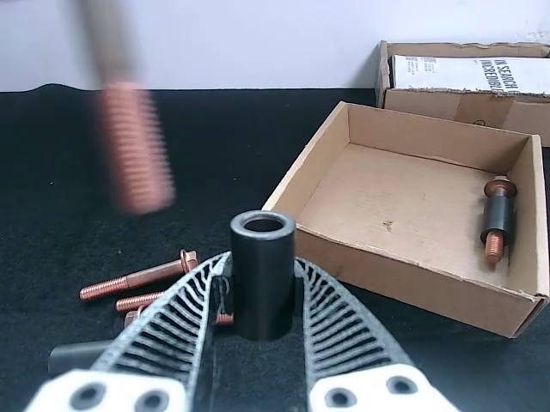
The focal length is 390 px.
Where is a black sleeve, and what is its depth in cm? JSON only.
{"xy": [263, 282], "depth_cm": 11.4}
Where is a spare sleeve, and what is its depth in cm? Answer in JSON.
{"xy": [77, 354], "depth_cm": 20.8}
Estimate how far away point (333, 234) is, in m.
0.28
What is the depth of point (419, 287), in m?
0.22
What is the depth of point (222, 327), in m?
0.24
